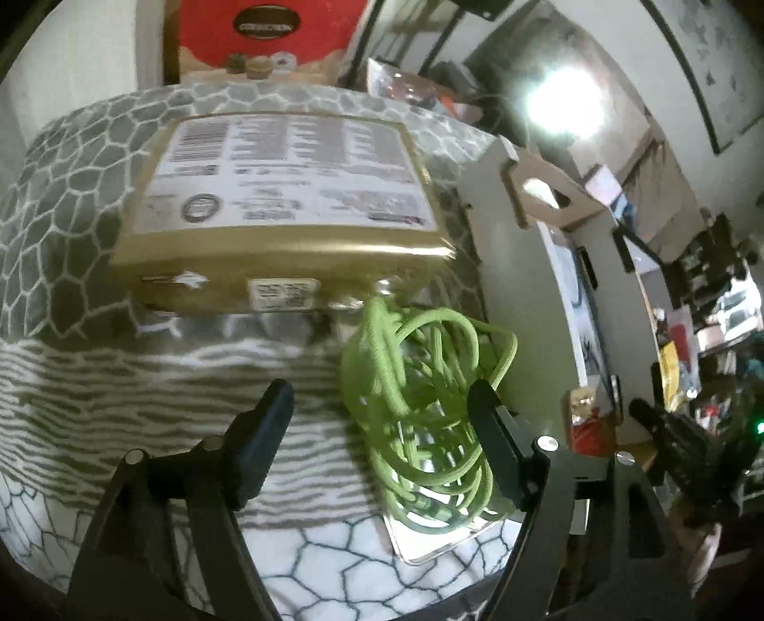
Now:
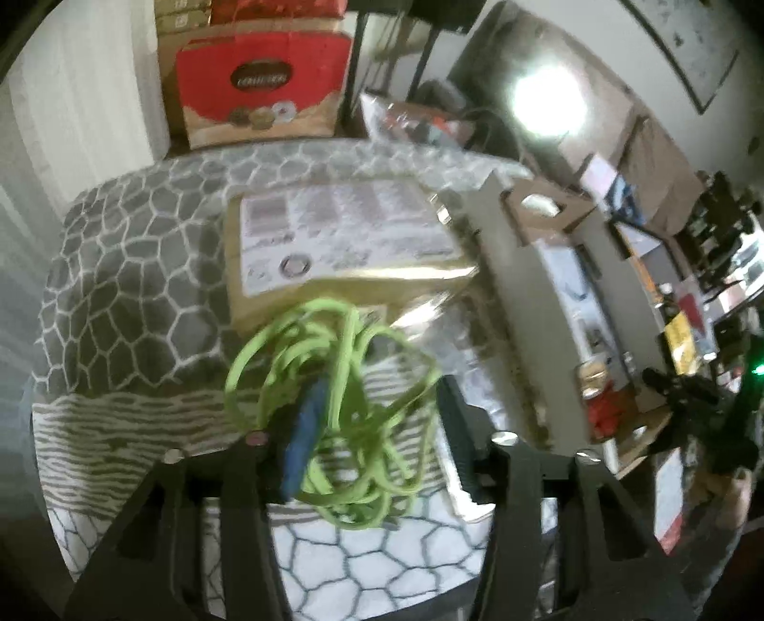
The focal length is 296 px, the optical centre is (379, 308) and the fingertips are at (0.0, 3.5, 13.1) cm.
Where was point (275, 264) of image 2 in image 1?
[181, 200]
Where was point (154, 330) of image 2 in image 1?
[72, 271]
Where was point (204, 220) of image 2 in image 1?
[151, 152]
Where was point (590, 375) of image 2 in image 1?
[580, 400]
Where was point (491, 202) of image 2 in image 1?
[490, 173]
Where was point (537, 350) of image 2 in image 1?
[527, 357]
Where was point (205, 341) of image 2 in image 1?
[117, 290]
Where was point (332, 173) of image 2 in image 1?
[303, 110]
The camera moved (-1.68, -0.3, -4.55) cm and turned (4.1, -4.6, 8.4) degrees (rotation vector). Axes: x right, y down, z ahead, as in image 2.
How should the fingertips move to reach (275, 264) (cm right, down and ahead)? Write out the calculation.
Same point in image 1: (181, 200)
Lens distortion: too large to triangulate
Depth ≈ 14.0 cm
Right of the camera ≈ -5.2 cm
Down from the camera ≈ -2.2 cm
From the fingertips = (right, down, depth) - fingertips = (-5.2, -2.2, 14.0) - (0.0, 3.5, 13.1) = (-5.2, -5.7, 0.9) cm
Between the fingers? no
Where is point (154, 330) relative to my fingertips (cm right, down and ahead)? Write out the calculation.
Same point in image 1: (72, 271)
Lens distortion: too large to triangulate
Depth ≈ 15.8 cm
Right of the camera ≈ -15.3 cm
Down from the camera ≈ 1.5 cm
From the fingertips = (right, down, depth) - fingertips = (-15.3, 1.5, 15.8) - (0.0, 3.5, 13.1) = (-15.3, -2.0, 2.7) cm
Between the fingers? no
